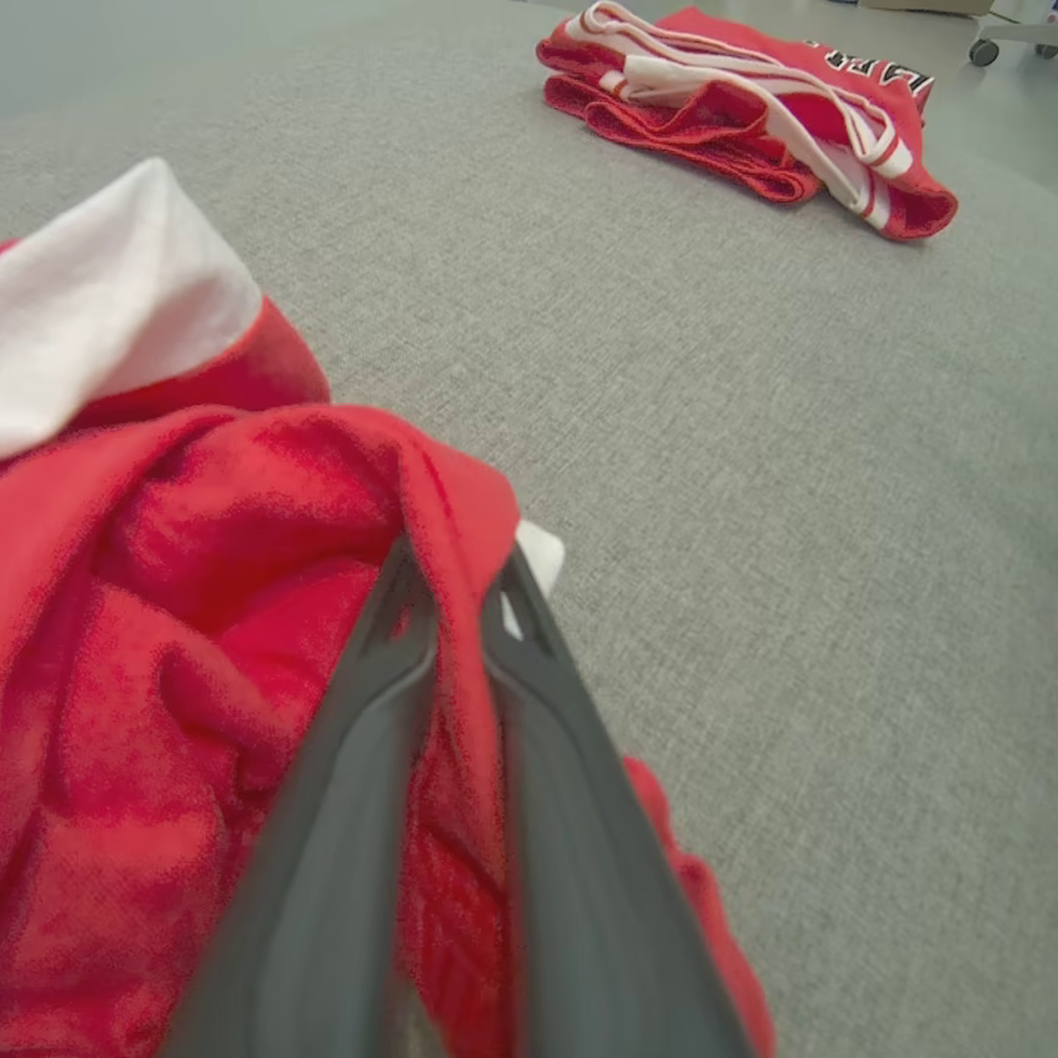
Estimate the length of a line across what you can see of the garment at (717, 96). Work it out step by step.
Actual span ≈ 17.6 cm
Endpoints: (542, 42), (923, 159)
Span in the image = sqrt((923 - 542)^2 + (159 - 42)^2) = 399 px
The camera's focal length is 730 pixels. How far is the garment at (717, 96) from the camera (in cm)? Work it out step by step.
Depth = focal length * actual span / span in the image = 730 * 17.6 / 399 = 32.2 cm
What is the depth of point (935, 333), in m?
0.27
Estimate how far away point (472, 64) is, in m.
0.38
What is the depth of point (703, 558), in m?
0.18
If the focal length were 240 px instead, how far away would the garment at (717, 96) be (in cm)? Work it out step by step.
Depth = focal length * actual span / span in the image = 240 * 17.6 / 399 = 10.6 cm
